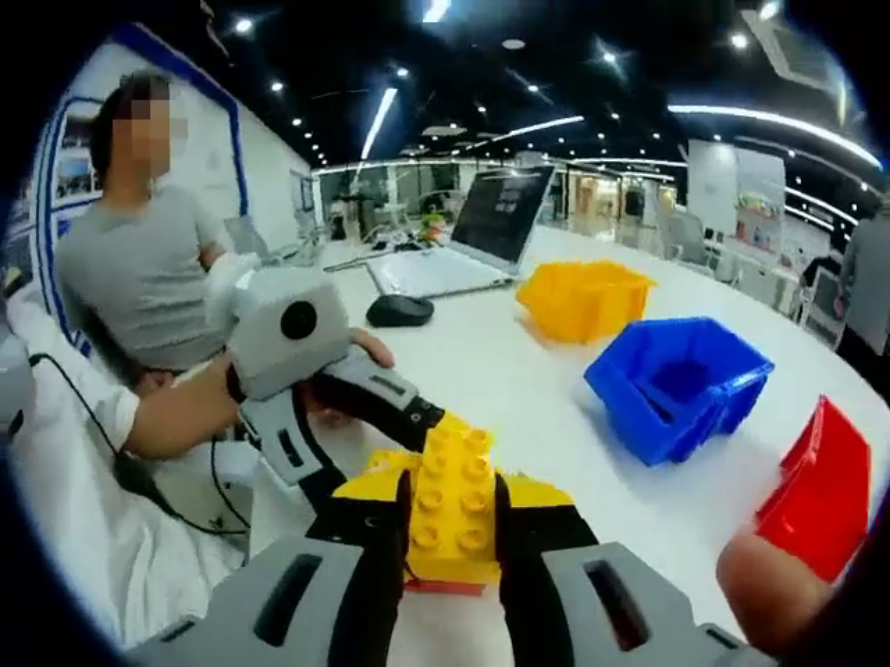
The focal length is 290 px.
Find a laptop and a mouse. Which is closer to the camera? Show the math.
Laptop: at (480, 257), depth ≈ 64.5 cm
Mouse: at (394, 309), depth ≈ 40.0 cm
Depths: 40.0 < 64.5
Closer: mouse
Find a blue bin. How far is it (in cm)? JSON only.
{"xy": [677, 382], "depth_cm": 24.4}
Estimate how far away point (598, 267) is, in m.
0.41
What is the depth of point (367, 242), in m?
1.06
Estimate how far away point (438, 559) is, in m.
0.07
